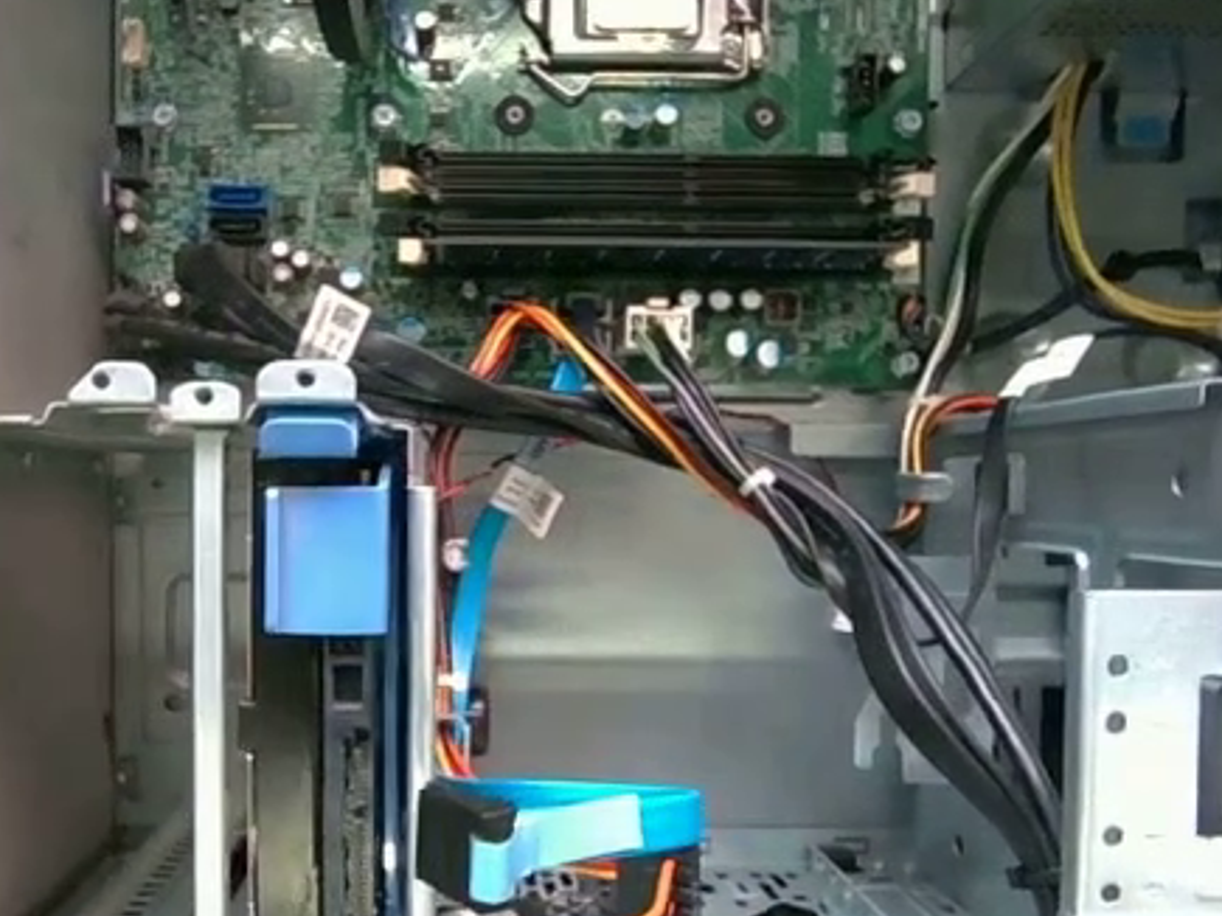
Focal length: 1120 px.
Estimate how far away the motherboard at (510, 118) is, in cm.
33.5
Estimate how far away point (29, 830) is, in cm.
26.3
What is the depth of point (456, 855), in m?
0.146
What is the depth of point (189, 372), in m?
0.328
